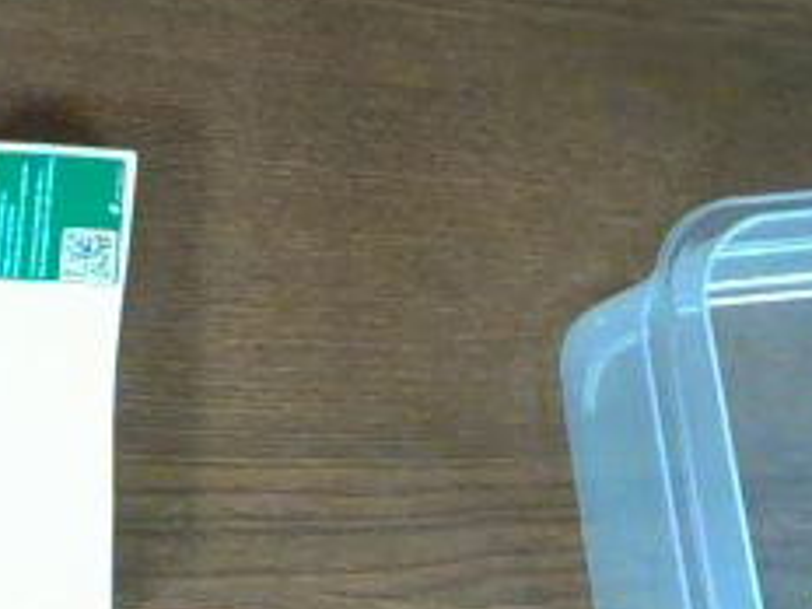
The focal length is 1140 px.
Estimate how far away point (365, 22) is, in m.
0.346
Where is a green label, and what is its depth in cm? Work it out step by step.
Pixel: (54, 190)
Endpoints: (52, 277), (58, 155)
Apparent span = √((58 - 52)² + (277 - 155)²) = 122 px
Real span ≈ 3.1 cm
Depth = focal length · real span / apparent span = 1140 · 3.1 / 122 = 29.0 cm
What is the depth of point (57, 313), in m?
0.279
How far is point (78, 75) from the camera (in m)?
0.329
